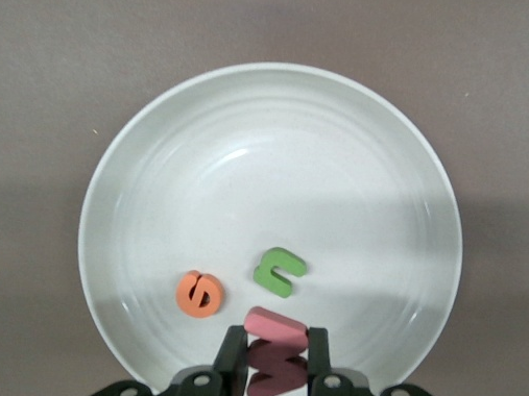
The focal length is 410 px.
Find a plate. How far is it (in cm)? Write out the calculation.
Location: (256, 157)
Opposite edges: (79, 226), (460, 228)
Size in the image = sqrt((460 - 79)^2 + (228 - 226)^2) = 381 px
Actual size: about 19.5 cm
Distance = focal length * actual size / size in the image = 410 * 19.5 / 381 = 21.0 cm
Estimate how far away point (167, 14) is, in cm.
21.3
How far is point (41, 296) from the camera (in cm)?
23.5
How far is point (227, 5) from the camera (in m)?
0.213
